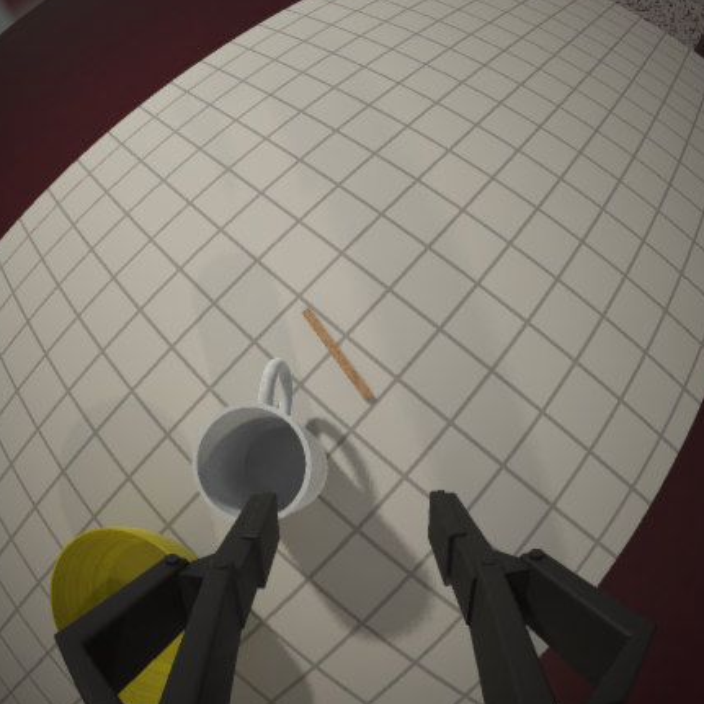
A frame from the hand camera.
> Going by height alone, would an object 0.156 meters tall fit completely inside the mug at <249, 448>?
nope
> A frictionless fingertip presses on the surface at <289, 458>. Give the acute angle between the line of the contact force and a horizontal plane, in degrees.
90
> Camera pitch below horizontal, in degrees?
73
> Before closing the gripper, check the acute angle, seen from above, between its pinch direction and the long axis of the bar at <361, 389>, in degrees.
55
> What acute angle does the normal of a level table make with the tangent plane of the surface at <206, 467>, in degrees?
1
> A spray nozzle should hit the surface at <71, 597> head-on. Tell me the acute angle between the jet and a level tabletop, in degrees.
9
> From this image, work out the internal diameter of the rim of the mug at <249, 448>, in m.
0.070
